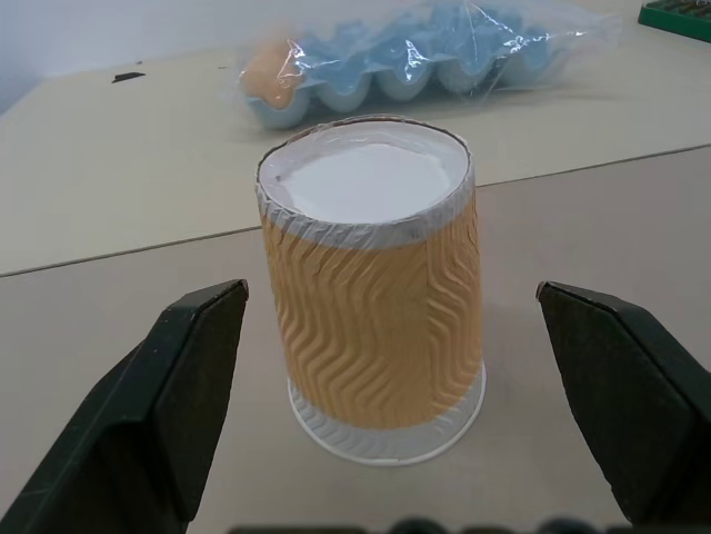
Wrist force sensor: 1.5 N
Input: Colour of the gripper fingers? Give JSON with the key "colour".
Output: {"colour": "black"}
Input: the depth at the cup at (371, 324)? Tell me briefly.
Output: I'd estimate 107 millimetres.
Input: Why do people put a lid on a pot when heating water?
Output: It keeps heat in so the water boils faster.
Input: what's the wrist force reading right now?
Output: 1.5 N at the wrist
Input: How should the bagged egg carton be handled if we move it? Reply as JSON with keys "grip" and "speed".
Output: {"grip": "gentle", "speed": "slow"}
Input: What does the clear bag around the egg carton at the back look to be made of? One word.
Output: Plastic
